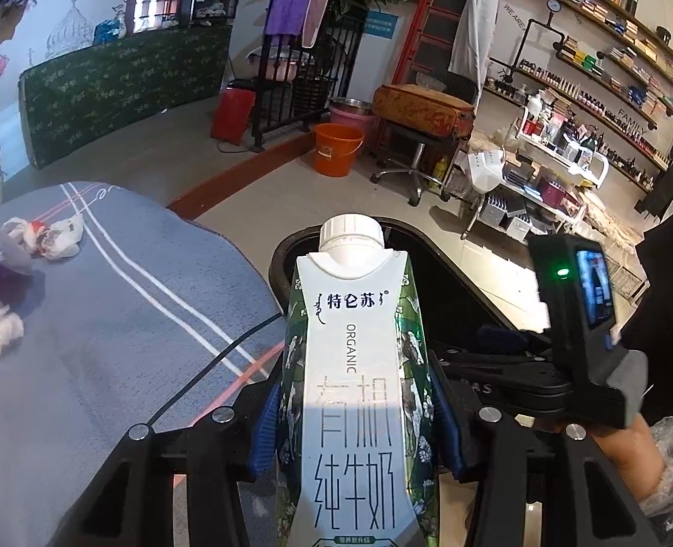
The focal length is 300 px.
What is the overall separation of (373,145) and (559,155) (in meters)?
1.285

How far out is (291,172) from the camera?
1.686 meters

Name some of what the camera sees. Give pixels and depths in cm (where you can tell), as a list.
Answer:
- orange plastic bucket (337, 147): 158.9 cm
- worn orange cushion (421, 108): 132.2 cm
- white wire trolley (551, 163)

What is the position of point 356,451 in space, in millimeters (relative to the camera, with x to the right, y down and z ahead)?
(4, 45, 66)

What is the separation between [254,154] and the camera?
149.6 cm

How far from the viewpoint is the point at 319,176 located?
1700 mm

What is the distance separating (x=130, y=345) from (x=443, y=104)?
5.081 ft

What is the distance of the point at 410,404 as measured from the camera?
74 mm

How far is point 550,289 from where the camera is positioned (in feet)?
0.418

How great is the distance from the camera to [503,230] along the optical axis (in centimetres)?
135.9

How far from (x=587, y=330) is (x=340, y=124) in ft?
6.592

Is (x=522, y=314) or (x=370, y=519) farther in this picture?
(x=522, y=314)

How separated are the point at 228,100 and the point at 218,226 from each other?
2.688 ft

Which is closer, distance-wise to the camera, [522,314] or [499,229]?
[522,314]

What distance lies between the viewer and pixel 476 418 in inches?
2.60

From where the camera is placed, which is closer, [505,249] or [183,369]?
[183,369]

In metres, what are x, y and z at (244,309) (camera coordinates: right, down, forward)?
(-0.065, 0.025, 0.204)

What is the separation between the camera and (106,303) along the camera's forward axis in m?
0.179
